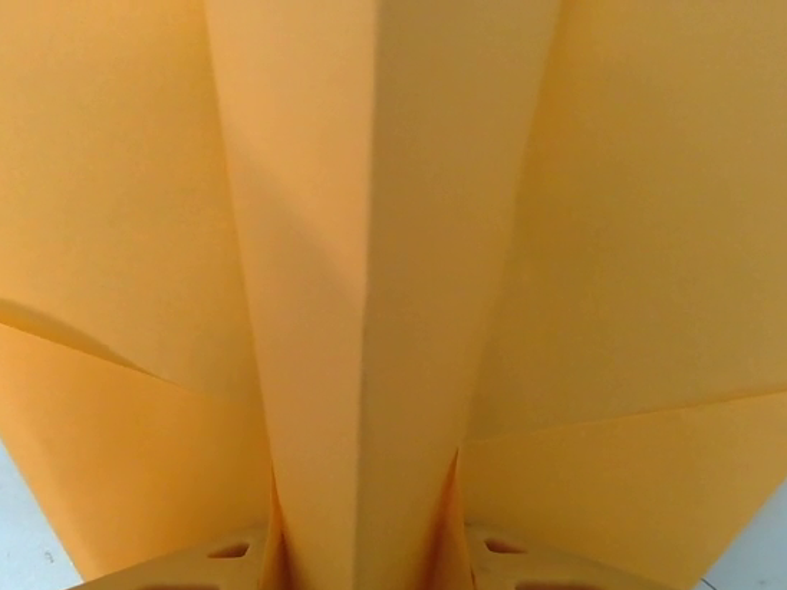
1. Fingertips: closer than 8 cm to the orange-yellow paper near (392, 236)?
Yes
